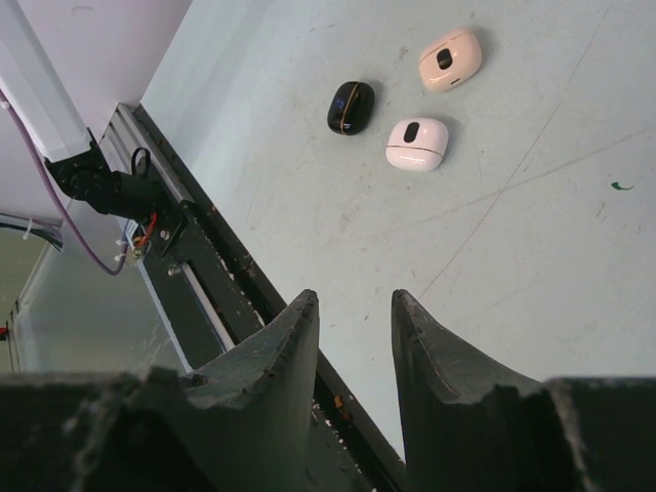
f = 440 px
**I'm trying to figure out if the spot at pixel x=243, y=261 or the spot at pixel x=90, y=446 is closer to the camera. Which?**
spot at pixel x=90, y=446

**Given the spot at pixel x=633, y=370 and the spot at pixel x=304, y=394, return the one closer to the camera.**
spot at pixel x=304, y=394

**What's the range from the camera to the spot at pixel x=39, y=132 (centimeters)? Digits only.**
51.6

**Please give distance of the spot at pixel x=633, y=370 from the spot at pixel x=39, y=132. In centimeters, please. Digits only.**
60.9

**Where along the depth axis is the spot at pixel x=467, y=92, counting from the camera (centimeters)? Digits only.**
36.2

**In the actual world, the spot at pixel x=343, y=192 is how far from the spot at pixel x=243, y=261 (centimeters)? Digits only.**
16.1

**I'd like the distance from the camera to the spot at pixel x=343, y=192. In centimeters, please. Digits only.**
43.2

